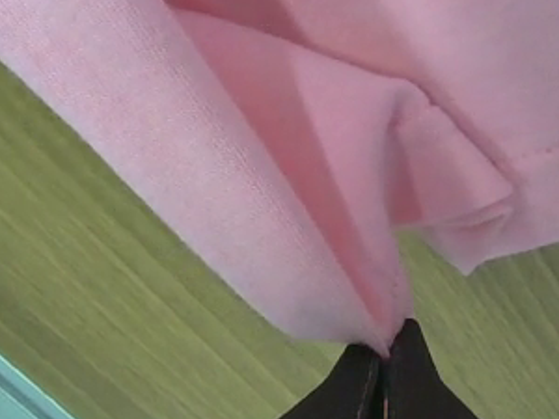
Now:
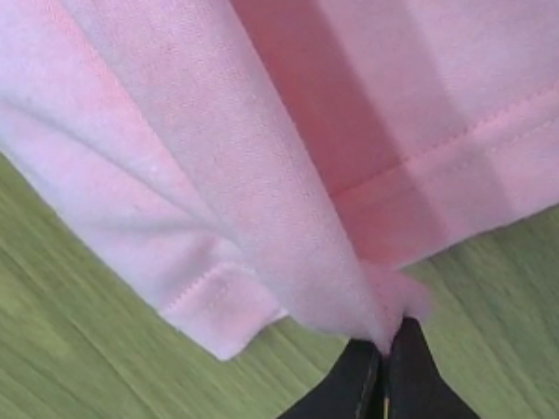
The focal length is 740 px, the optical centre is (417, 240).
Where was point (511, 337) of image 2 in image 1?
out of view
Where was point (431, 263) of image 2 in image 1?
out of view
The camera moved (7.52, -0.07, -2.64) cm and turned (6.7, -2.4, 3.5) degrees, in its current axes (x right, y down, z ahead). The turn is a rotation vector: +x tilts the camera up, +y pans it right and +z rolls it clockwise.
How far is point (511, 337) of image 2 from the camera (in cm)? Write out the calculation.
Match in image 1: out of view, so can't triangulate
Estimated depth ≈ 18.4 cm
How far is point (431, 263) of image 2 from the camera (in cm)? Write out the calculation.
Match in image 1: out of view, so can't triangulate
Estimated depth ≈ 17.5 cm
